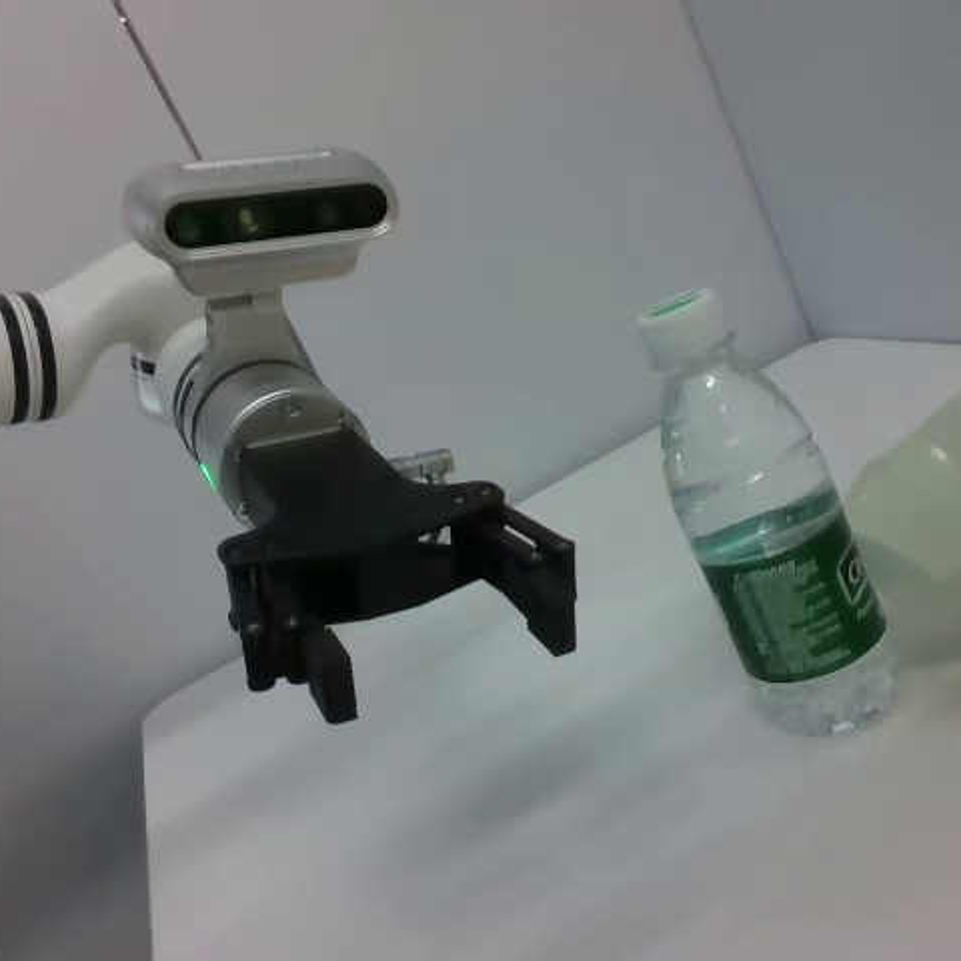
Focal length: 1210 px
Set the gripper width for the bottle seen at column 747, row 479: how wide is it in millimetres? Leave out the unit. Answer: 57
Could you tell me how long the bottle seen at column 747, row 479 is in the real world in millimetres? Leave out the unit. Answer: 179
